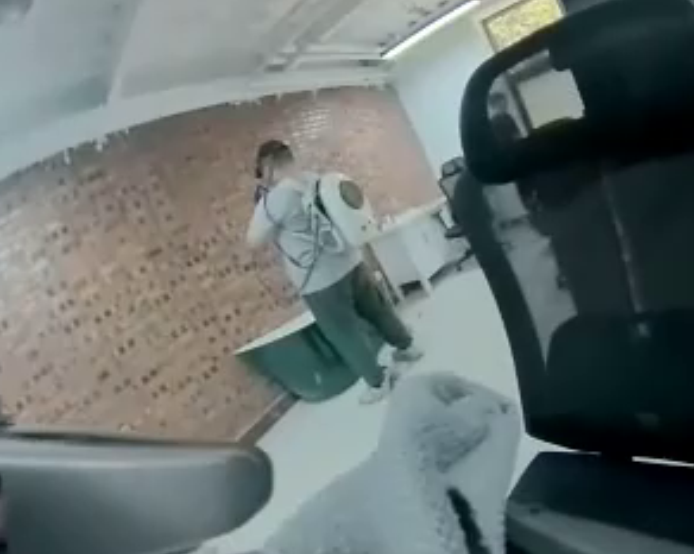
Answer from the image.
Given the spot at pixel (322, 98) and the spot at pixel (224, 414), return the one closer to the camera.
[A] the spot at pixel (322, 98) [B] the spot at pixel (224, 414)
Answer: B
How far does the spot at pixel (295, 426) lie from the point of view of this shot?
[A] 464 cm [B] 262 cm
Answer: B
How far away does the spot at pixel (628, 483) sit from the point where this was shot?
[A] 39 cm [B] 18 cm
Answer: A
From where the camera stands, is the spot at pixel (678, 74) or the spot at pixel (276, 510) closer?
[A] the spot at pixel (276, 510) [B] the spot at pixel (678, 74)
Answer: B
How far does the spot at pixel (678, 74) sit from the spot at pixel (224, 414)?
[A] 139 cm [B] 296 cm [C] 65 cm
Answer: B
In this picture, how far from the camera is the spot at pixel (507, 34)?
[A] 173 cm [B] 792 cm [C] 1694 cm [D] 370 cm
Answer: D
